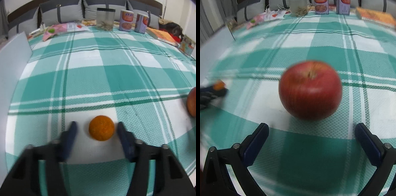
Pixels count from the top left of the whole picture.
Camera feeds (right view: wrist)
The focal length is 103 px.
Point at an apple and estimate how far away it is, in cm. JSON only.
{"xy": [310, 90], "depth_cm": 8.2}
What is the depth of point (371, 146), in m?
0.068
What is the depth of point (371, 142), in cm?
6.9
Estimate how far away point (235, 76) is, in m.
0.191
